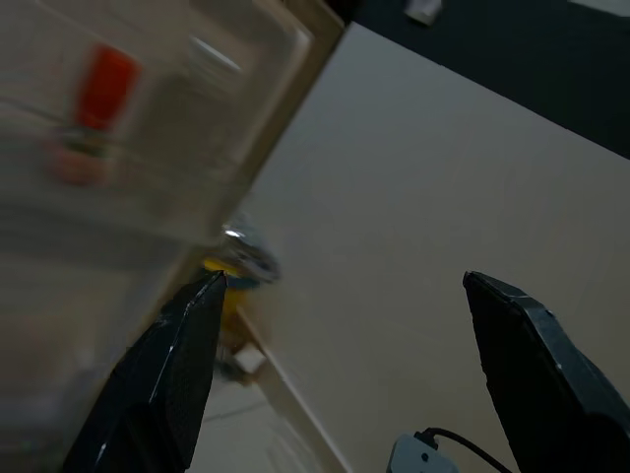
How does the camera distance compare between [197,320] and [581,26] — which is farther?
[581,26]

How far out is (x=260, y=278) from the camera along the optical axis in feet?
3.78

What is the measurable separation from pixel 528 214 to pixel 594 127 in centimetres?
22.2

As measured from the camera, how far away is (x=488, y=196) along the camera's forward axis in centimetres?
89.2

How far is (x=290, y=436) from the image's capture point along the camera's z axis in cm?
106.1

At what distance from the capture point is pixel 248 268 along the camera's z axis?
3.465 feet

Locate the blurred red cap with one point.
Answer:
[106,83]

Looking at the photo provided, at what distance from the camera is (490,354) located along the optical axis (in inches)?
3.73

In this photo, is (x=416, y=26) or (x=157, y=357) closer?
(x=157, y=357)

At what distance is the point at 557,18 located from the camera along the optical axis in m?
0.86

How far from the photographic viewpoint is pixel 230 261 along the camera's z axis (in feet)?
3.35

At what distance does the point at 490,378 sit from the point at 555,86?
3.188ft

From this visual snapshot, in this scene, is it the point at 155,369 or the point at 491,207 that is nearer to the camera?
the point at 155,369

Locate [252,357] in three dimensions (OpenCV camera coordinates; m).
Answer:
(-0.177, 0.340, 1.139)

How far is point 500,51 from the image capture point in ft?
2.95

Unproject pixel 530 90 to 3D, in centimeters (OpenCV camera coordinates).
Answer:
(48.2, -33.2, 87.1)

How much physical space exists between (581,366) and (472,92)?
0.98 metres
